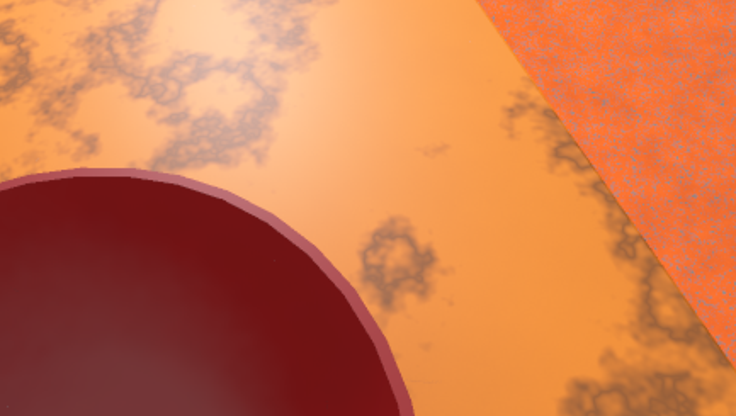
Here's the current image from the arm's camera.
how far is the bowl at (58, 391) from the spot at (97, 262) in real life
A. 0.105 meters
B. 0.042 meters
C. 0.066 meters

B

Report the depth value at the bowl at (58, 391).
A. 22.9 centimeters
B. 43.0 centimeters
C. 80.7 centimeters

A

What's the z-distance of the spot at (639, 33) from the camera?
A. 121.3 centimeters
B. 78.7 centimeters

A

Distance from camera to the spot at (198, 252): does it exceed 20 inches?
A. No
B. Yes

A

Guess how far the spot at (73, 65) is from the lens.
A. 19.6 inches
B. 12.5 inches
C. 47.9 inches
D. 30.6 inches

B

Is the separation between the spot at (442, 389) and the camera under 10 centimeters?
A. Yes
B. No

B

